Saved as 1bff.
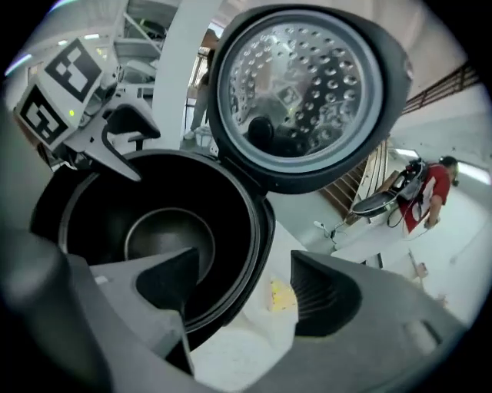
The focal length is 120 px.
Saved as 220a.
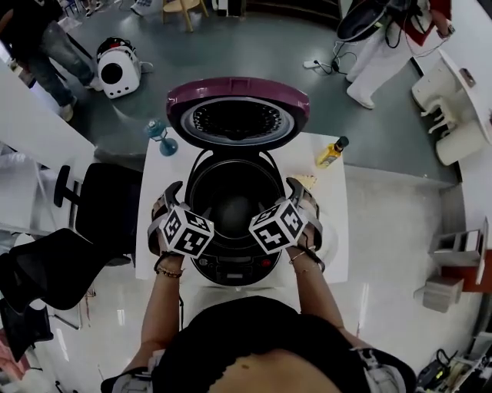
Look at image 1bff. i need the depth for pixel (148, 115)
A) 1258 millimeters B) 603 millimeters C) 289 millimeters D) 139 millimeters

D

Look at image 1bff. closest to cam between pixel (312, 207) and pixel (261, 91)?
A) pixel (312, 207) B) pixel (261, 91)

B

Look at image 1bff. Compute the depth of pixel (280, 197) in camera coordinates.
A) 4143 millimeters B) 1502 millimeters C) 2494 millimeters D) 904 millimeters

B

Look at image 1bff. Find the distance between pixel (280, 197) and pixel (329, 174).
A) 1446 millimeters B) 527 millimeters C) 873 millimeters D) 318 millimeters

A

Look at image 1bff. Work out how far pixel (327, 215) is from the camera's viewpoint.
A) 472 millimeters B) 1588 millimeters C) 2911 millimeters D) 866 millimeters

B

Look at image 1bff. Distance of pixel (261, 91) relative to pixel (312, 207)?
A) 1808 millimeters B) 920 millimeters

A

